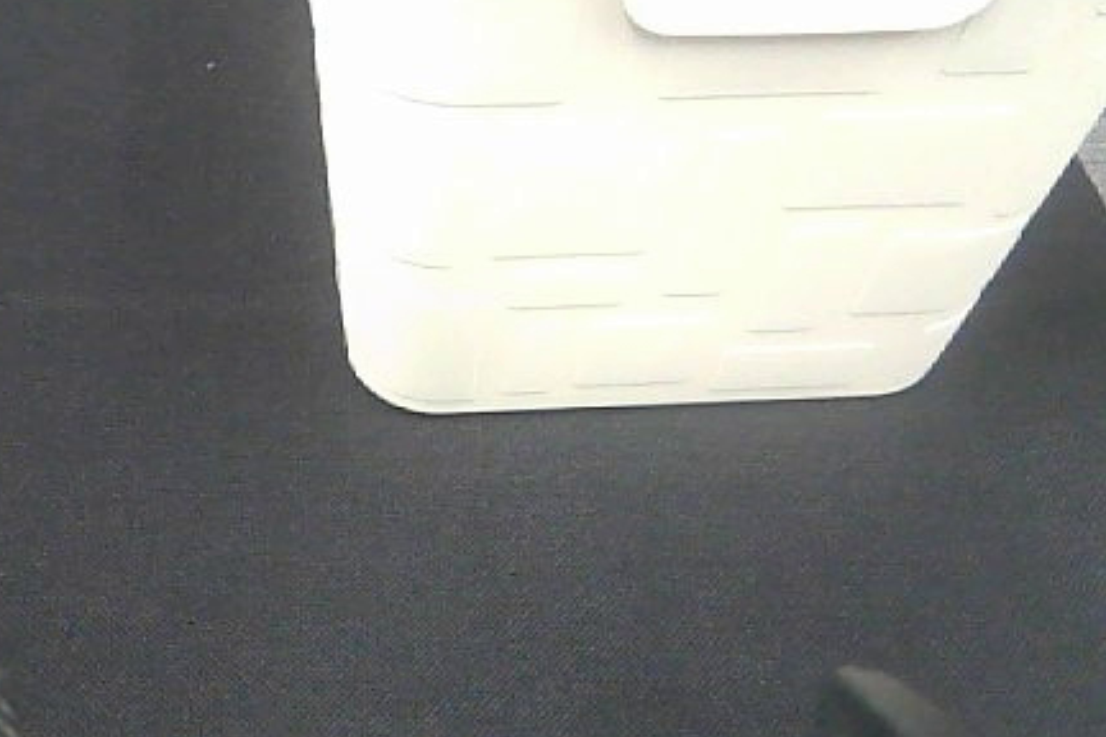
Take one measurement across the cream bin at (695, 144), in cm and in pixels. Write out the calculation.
True size ≈ 20.2 cm
Edge pixels: (323, 136), (1084, 136)
Size in pixels = 1084 - 323 = 761 px
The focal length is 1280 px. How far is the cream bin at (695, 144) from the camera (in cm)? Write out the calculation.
Distance = focal length × true size / size in pixels = 1280 × 20.2 / 761 = 34.0 cm
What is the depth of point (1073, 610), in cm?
39.2
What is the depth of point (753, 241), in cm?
36.6
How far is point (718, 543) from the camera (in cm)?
40.4
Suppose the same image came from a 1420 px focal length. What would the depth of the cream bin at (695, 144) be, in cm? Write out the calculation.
Distance = focal length × true size / size in pixels = 1420 × 20.2 / 761 = 37.7 cm
